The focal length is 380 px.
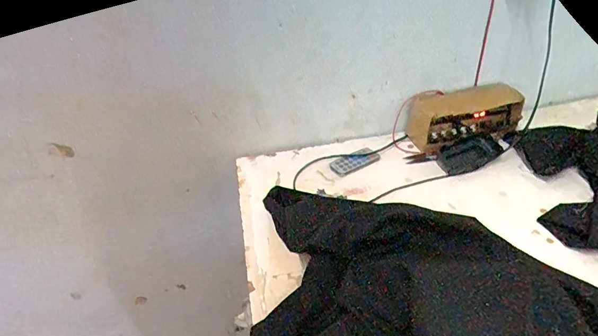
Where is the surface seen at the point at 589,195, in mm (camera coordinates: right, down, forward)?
(407, 38, 538)

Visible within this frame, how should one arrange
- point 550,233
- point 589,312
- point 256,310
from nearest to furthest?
point 589,312 → point 256,310 → point 550,233

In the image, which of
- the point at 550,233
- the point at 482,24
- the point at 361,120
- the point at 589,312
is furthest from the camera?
the point at 361,120

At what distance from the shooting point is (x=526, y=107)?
2.080ft

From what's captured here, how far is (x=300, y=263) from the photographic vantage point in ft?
1.602

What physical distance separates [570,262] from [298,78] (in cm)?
42.7

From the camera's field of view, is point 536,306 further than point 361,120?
No

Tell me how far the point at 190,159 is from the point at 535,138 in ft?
1.821

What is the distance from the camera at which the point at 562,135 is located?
58.2 centimetres

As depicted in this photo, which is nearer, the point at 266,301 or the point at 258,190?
the point at 266,301

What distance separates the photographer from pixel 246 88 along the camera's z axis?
54.4 cm

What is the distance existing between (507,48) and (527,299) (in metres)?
0.446

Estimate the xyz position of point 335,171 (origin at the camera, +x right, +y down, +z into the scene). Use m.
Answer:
(0.059, 0.006, 0.616)

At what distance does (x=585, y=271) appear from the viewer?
447mm

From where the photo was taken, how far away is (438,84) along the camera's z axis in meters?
0.659

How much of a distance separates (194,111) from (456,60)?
16.99 inches

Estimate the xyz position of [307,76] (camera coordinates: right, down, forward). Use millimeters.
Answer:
(13, -140, 589)

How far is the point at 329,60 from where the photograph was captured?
58.2 cm

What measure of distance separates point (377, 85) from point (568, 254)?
362 millimetres

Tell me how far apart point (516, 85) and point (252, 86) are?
46.4 cm

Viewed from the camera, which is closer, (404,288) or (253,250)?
(404,288)

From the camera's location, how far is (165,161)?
634 millimetres

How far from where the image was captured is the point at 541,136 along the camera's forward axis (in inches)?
23.34
